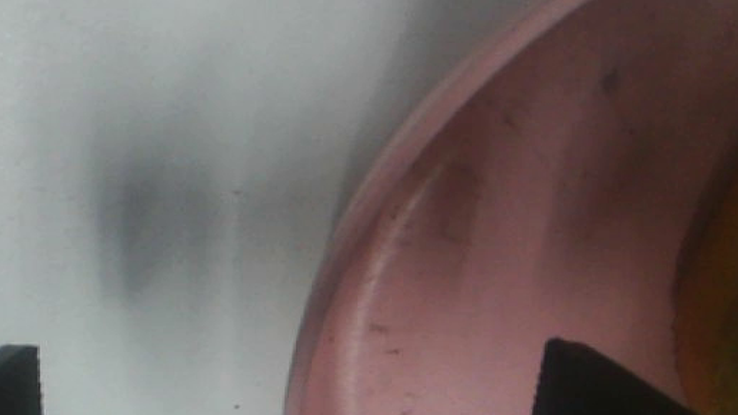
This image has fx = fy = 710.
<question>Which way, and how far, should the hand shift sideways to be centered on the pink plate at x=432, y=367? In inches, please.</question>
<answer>Right by 1.2 in.</answer>
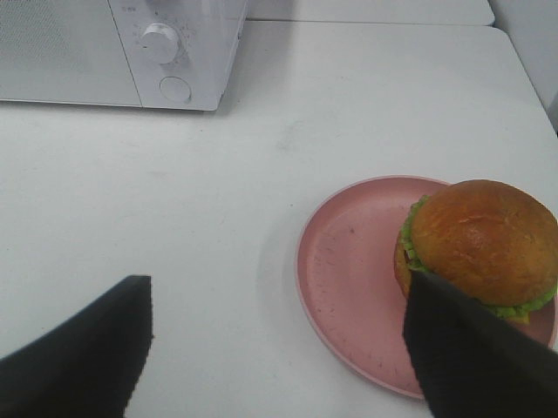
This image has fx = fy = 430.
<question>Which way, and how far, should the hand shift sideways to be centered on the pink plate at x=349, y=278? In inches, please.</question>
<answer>Right by 2.7 in.</answer>
